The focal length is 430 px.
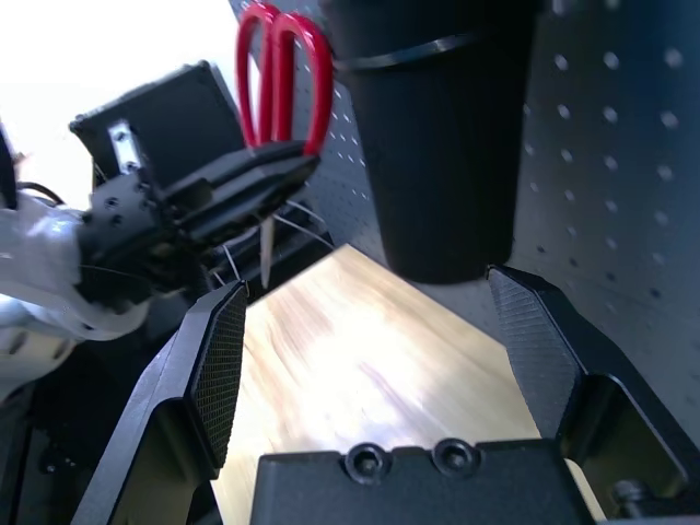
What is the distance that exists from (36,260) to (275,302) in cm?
39.2

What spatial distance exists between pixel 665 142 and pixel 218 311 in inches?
7.18

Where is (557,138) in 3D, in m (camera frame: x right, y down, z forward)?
(0.105, -0.061, 0.212)

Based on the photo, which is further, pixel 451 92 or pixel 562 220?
pixel 562 220

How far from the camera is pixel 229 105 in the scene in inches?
46.33

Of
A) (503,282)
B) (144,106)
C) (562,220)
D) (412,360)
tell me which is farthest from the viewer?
(144,106)

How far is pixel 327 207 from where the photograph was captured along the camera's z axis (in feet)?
1.929

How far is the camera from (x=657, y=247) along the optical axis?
0.199 m

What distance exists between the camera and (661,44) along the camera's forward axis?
15.4 cm

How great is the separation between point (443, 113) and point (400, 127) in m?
0.015

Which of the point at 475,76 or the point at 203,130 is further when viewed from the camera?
the point at 203,130

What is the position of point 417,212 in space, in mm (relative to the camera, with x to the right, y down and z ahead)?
(28, -19, 168)

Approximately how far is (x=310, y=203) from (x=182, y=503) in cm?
78.5

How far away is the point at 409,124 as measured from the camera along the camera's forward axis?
149mm

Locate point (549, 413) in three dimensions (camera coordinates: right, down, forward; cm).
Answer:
(4.4, 3.3, 9.2)

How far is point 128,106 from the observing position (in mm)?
1097

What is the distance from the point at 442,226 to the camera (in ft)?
0.548

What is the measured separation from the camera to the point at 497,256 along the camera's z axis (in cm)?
17.9

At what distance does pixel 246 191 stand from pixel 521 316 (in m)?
0.149

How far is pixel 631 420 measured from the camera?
7.3 cm

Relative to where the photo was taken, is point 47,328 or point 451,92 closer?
point 451,92

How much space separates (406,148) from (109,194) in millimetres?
138

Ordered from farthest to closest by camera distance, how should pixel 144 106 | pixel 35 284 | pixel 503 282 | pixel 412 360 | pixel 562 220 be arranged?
pixel 144 106 > pixel 412 360 > pixel 562 220 > pixel 35 284 > pixel 503 282
